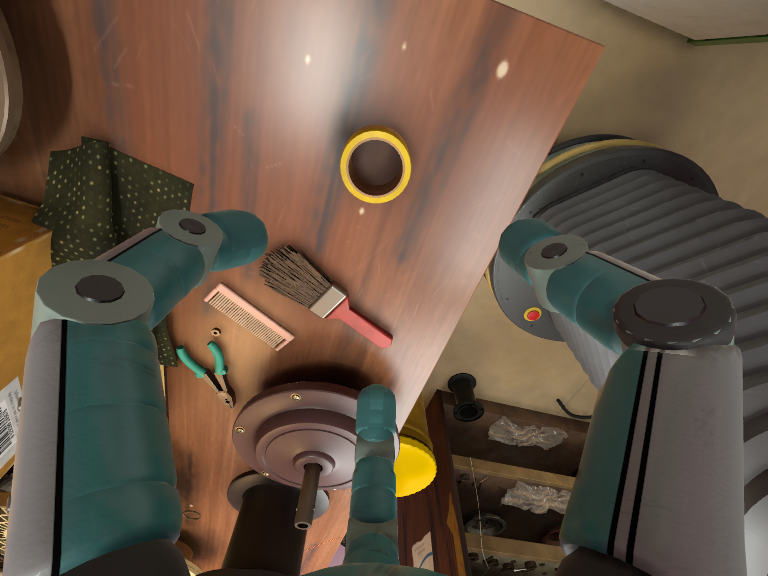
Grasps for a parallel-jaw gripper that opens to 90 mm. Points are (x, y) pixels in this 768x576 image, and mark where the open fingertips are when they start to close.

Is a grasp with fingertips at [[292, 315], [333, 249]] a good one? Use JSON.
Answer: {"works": true}

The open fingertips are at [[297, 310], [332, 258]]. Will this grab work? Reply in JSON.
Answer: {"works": true}

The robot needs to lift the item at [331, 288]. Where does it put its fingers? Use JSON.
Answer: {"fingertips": [[317, 320], [351, 276]]}

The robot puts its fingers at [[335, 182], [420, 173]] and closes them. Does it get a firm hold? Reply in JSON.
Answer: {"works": true}

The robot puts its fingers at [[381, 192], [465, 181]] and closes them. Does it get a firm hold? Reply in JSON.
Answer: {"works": false, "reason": "finger_hits_object"}

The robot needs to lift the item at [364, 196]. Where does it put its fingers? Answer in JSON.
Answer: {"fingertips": [[326, 155], [425, 167]]}

